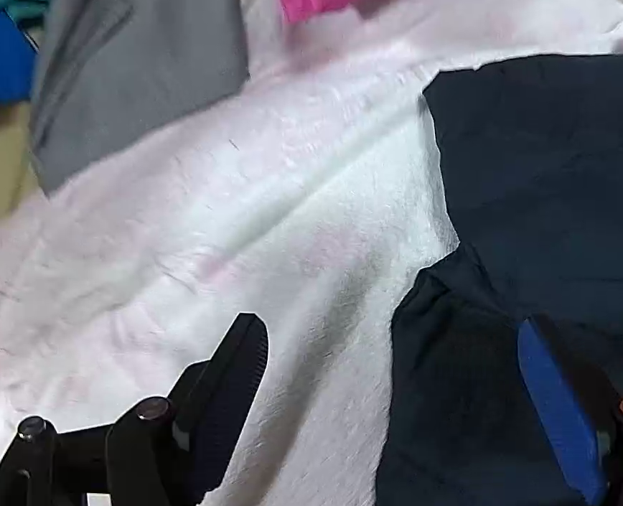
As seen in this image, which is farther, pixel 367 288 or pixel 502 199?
pixel 367 288

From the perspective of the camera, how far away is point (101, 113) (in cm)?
40.6

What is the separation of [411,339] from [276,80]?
0.32 m

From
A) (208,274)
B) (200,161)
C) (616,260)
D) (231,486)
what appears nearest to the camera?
(616,260)

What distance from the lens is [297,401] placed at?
207 mm

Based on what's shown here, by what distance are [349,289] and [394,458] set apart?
9.5cm

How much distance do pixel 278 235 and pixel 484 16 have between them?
304 millimetres

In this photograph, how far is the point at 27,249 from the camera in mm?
362

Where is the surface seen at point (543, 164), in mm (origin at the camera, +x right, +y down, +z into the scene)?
(116, -43, 196)

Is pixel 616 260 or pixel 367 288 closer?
pixel 616 260

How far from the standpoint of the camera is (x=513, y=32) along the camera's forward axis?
0.35 metres

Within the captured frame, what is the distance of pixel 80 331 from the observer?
276mm

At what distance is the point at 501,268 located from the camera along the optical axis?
0.614ft

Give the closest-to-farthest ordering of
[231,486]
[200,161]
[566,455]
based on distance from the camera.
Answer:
1. [566,455]
2. [231,486]
3. [200,161]

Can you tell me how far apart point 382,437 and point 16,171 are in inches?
17.97

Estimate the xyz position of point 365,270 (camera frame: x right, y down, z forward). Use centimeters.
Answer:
(3.0, 1.0, 24.0)

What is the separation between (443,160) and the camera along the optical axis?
240 millimetres

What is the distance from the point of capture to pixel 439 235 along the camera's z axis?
24.3cm

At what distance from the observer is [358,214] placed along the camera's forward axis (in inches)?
10.52

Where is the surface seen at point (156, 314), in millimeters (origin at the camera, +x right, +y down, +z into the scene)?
(-98, 39, 262)

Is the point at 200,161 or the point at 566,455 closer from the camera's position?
the point at 566,455

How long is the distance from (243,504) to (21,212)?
38.7 centimetres

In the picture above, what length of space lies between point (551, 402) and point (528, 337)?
0.83 inches
